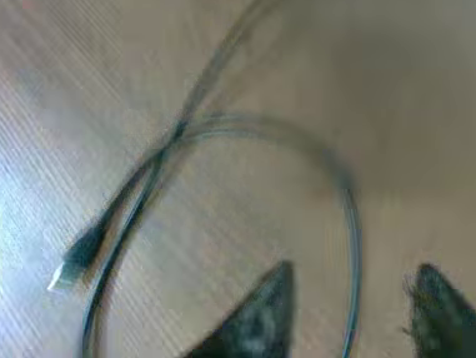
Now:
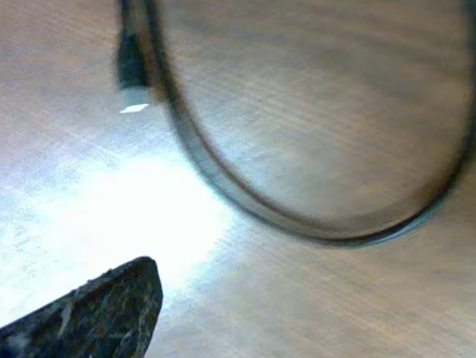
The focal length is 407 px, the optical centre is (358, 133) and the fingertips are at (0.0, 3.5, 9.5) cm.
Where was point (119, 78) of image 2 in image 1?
[71, 252]
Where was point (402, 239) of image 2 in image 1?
out of view
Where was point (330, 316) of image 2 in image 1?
out of view
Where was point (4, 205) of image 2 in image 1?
out of view
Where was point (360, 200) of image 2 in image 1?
out of view
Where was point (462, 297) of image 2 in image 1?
out of view
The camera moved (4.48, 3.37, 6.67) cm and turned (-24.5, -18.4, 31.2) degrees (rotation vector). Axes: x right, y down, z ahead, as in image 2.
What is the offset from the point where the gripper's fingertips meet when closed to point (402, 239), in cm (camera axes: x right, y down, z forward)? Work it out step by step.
In image 1: out of view, so can't triangulate
Depth ≈ 12.7 cm
Right of the camera = (x - centre x) × depth / focal length = (402 - 358) × 12.7 / 407 = 1.4 cm
Down from the camera = (y - centre y) × depth / focal length = (239 - 133) × 12.7 / 407 = 3.3 cm
From the fingertips = (right, down, depth) - fingertips = (1.4, 3.3, 12.7) - (0.0, 3.5, 9.5) = (1.4, -0.2, 3.2) cm
Between the fingers? no
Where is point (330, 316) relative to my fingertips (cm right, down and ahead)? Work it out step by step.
In image 1: out of view, so can't triangulate
Depth ≈ 13.9 cm
Right of the camera = (x - centre x) × depth / focal length = (330 - 358) × 13.9 / 407 = -1.0 cm
Down from the camera = (y - centre y) × depth / focal length = (316 - 133) × 13.9 / 407 = 6.2 cm
From the fingertips = (right, down, depth) - fingertips = (-1.0, 6.2, 13.9) - (0.0, 3.5, 9.5) = (-1.0, 2.7, 4.4) cm
Between the fingers? no
